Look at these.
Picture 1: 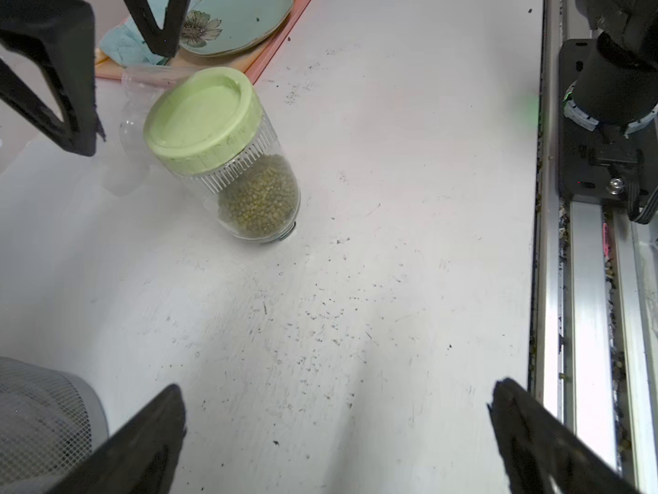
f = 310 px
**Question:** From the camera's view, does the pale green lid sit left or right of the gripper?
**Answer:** Left

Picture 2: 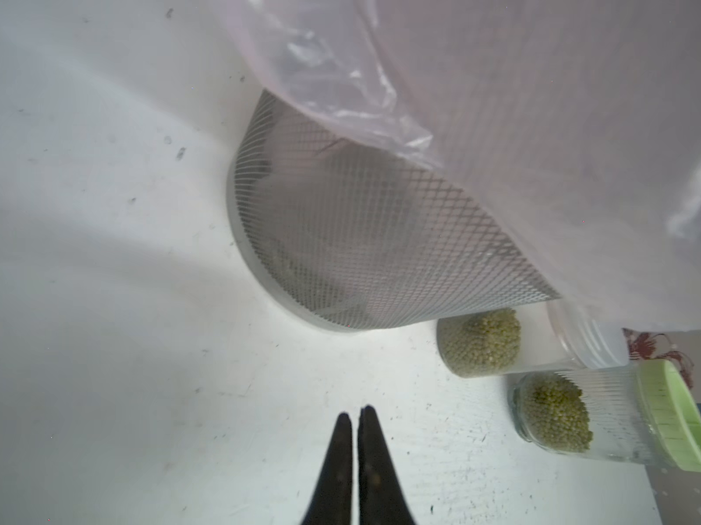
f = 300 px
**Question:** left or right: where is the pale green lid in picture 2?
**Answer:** Right

